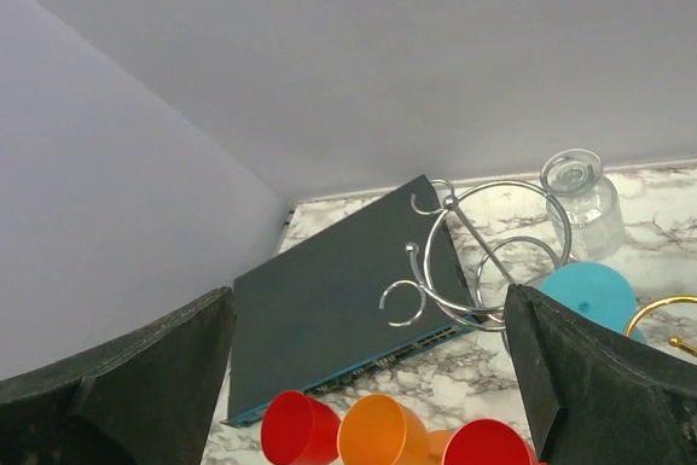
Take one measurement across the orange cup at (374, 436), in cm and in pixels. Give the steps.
True span: about 9.6 cm
Edge pixels: (339, 434), (428, 441)
Span in pixels = sqrt((428 - 339)^2 + (441 - 434)^2) = 89 px
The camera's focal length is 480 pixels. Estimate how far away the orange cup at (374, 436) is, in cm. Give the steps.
Depth = focal length * true span / span in pixels = 480 * 9.6 / 89 = 51.8 cm
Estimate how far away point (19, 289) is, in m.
0.671
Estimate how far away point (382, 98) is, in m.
0.718
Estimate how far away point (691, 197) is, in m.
0.612
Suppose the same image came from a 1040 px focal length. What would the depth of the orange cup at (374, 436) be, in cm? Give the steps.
Depth = focal length * true span / span in pixels = 1040 * 9.6 / 89 = 112.2 cm
